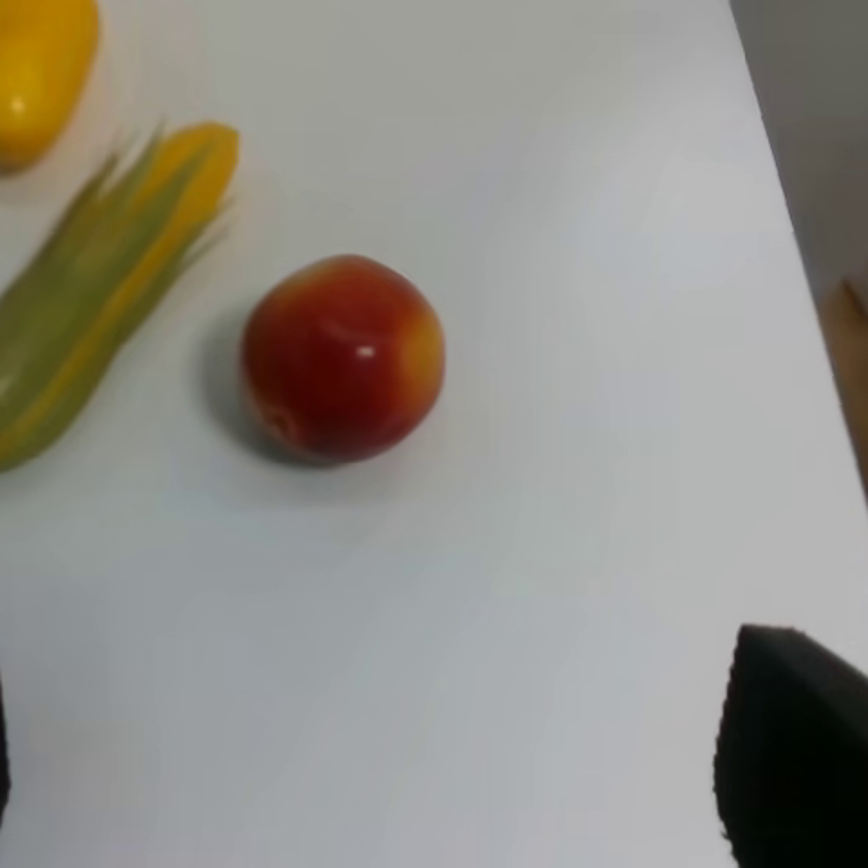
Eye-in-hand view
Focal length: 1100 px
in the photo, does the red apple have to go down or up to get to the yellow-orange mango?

up

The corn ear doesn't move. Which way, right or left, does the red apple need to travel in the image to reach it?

left

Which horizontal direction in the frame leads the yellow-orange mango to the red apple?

right

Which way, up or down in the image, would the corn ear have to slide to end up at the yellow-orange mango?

up

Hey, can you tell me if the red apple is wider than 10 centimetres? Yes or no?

no

